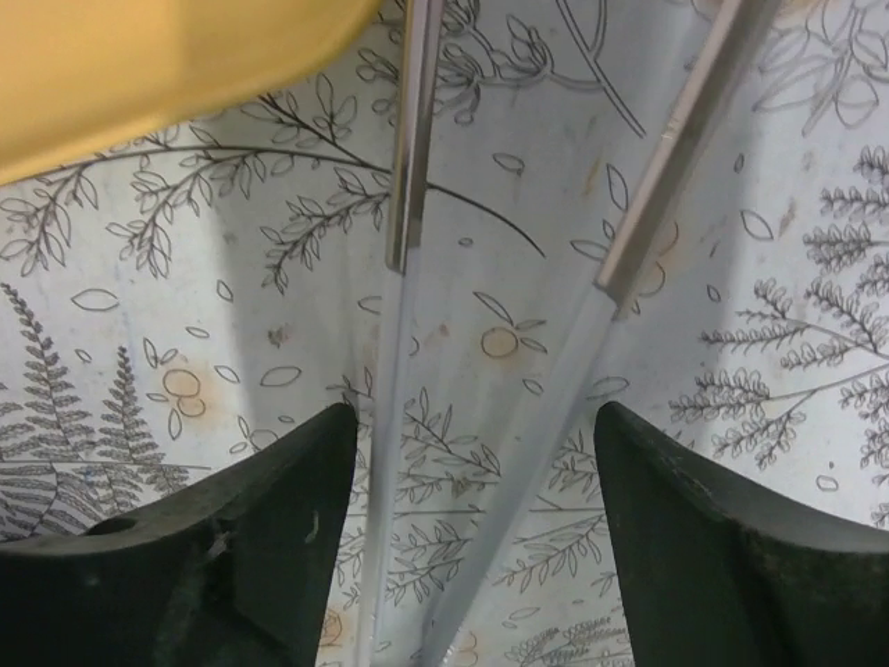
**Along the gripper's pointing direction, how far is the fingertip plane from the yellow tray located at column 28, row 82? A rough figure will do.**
roughly 3 centimetres

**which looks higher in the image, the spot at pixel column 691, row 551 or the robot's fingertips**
the robot's fingertips

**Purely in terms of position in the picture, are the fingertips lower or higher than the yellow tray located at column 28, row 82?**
lower

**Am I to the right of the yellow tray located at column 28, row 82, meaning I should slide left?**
yes

